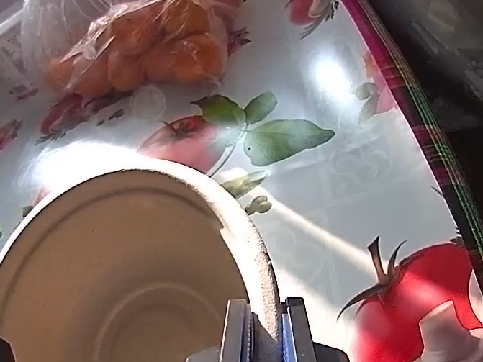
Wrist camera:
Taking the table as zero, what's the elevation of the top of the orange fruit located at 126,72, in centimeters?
Its top is 3.4 centimetres up.

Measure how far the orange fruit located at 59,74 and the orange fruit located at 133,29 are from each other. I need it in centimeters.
Just about 10.8 centimetres.

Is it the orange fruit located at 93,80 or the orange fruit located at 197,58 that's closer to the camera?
The orange fruit located at 197,58 is in front.

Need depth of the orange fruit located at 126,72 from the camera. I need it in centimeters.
It's roughly 32.9 centimetres from the lens.

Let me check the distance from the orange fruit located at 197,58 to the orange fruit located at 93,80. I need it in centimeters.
approx 10.9 centimetres

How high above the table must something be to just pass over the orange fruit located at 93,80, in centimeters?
Its top is 3.5 centimetres up.

